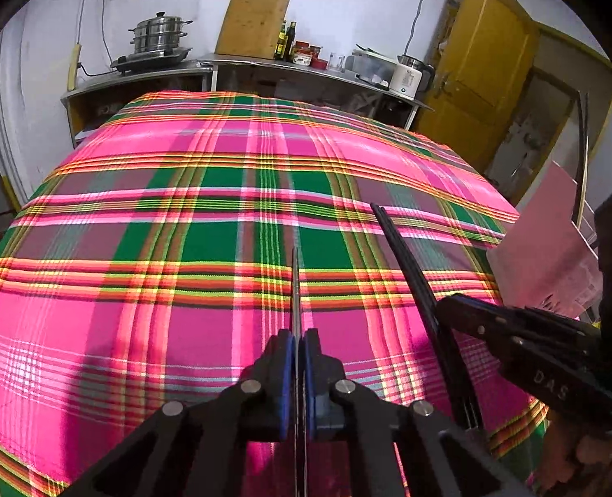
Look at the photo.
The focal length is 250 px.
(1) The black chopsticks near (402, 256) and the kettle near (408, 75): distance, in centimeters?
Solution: Approximately 125.3 cm.
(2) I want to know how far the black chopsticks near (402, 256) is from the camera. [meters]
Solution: Approximately 0.185 m.
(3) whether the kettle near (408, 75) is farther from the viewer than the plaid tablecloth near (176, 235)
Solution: Yep.
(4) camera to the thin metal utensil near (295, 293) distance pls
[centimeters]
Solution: Approximately 14.3 cm.
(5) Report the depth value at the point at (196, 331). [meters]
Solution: Approximately 0.113 m.
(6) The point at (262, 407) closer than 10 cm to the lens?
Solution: Yep.
